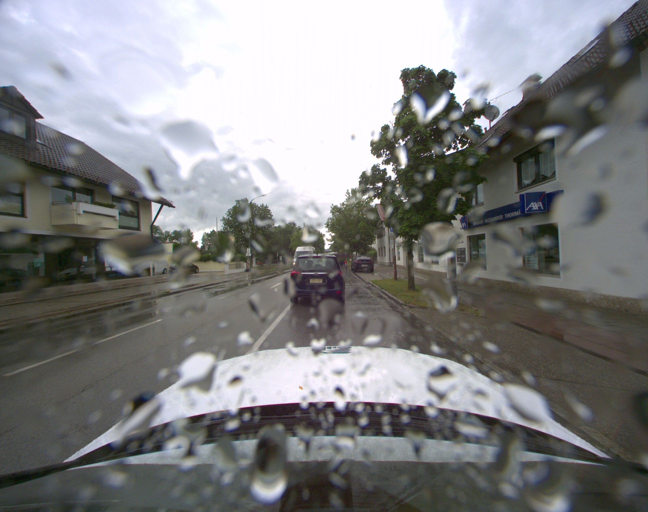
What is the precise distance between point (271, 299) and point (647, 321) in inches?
366

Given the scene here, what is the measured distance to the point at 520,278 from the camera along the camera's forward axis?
8.73 metres

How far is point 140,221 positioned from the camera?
18.1m

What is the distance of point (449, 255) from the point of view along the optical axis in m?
14.6

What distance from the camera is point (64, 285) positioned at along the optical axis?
1277 cm

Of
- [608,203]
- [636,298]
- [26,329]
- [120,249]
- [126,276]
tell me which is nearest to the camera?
[636,298]

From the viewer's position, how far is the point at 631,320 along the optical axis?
5227mm

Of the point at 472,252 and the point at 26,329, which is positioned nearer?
the point at 26,329

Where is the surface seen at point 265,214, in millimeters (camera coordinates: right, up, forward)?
(-9854, 6155, 38197)

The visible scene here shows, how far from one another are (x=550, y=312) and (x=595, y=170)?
12.1ft

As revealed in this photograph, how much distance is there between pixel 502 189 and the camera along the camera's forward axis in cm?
951

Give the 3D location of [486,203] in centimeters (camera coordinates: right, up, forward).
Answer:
(689, 219, 1057)

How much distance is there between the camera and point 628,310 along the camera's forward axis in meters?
5.42

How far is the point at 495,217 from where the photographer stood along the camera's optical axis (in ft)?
32.0

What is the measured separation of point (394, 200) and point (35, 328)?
1187 centimetres

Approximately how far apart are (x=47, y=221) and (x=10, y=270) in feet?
37.5

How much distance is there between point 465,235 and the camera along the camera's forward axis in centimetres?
1246

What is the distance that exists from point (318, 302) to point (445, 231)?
10949 mm

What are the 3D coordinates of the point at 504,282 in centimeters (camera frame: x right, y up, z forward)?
(695, -108, 957)

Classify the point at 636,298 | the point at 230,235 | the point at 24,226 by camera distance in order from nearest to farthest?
the point at 636,298, the point at 24,226, the point at 230,235

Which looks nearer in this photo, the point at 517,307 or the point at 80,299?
the point at 517,307

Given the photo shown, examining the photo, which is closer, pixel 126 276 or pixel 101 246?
pixel 101 246

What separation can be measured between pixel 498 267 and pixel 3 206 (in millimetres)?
21594
